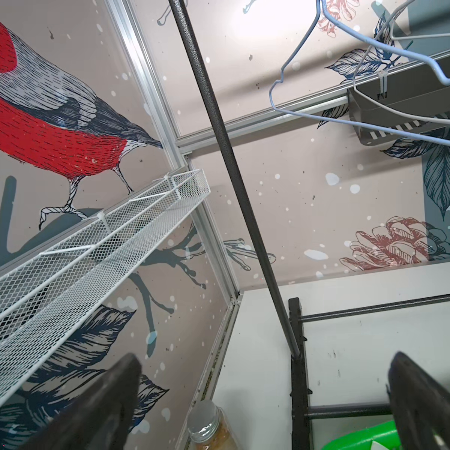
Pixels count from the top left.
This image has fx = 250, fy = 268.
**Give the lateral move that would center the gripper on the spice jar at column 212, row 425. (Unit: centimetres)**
left 6.6

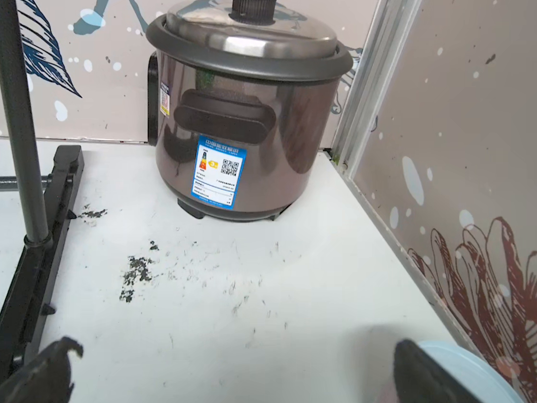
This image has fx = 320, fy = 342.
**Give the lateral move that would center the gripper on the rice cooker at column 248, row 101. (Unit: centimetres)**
right 1.1

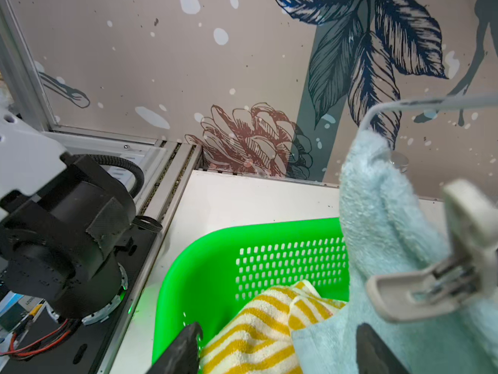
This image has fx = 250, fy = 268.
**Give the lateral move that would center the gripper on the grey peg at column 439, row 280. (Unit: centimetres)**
right 5.4

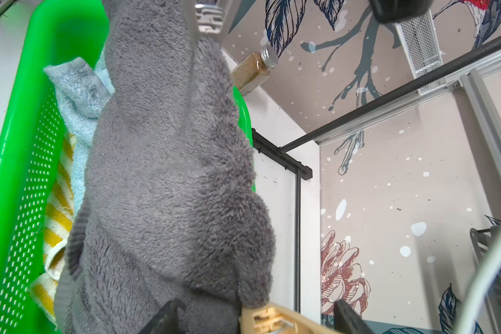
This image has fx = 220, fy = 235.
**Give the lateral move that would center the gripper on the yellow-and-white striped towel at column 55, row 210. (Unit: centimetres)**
left 20.7

